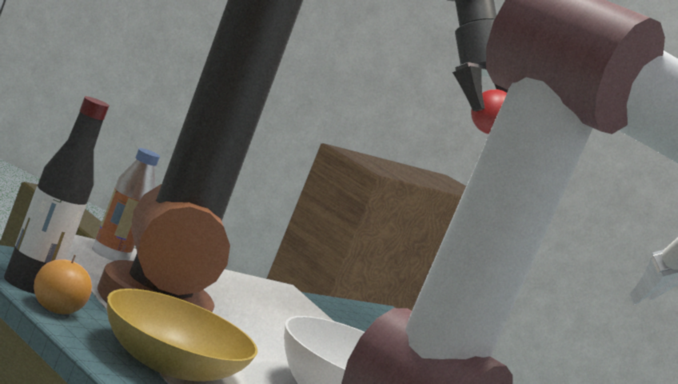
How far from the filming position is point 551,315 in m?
4.72

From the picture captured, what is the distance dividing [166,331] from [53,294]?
0.465ft

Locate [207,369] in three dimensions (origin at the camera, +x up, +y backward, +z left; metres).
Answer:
(-0.188, -1.533, 0.139)

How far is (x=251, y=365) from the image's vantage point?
1717 millimetres

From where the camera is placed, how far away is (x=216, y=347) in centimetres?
165.8

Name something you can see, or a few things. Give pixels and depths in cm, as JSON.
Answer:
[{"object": "bottle", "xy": [58, 200], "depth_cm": 163.9}]

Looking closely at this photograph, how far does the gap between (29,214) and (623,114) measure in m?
0.74

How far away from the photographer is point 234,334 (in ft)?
5.45

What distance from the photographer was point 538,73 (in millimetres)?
1196

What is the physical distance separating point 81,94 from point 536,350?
1.85m

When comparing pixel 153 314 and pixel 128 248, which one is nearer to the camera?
pixel 153 314

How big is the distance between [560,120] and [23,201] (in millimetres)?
2288

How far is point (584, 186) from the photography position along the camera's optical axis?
15.301 feet

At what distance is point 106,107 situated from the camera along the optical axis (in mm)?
1643

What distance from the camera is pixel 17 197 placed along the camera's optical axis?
10.888ft

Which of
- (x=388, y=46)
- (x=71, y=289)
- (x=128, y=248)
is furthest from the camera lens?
(x=388, y=46)

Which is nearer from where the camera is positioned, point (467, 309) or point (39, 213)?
point (467, 309)

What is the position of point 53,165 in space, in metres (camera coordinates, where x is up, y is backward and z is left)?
(0.030, -1.642, 0.324)
